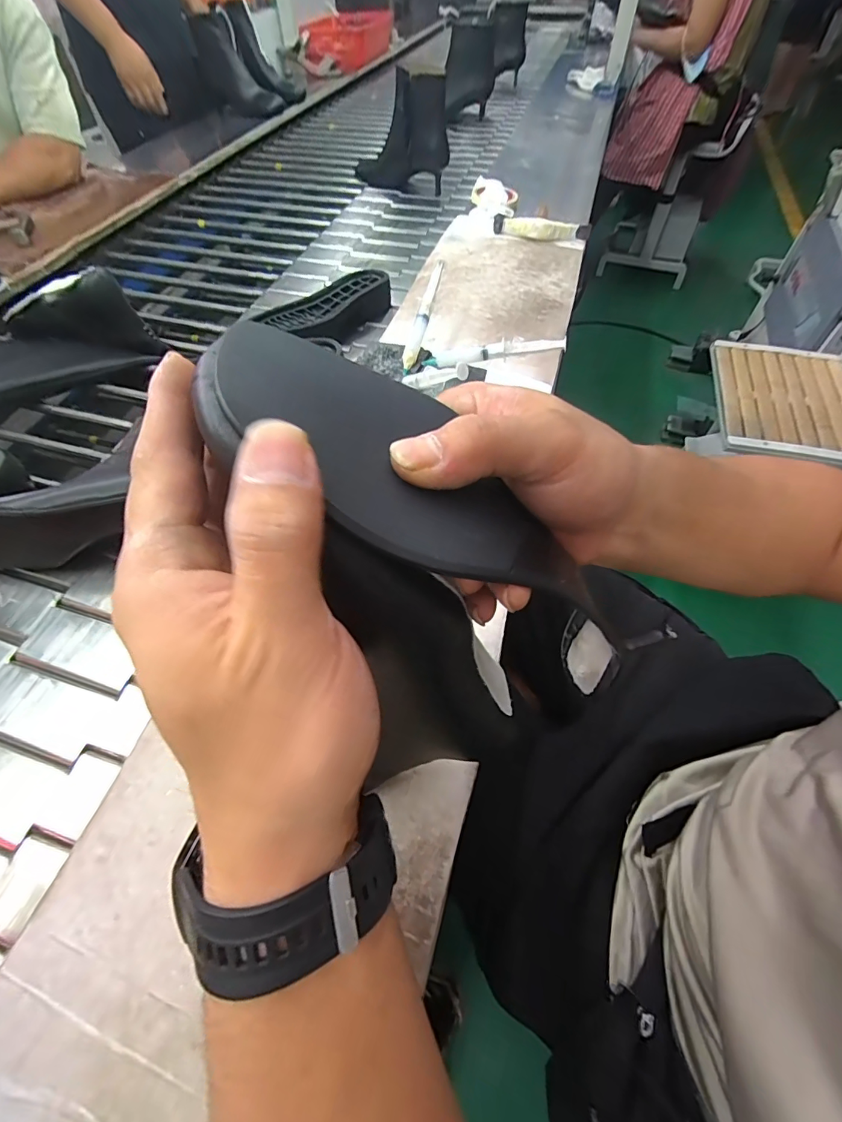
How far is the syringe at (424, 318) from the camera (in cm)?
55.0
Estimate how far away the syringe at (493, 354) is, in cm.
50.8
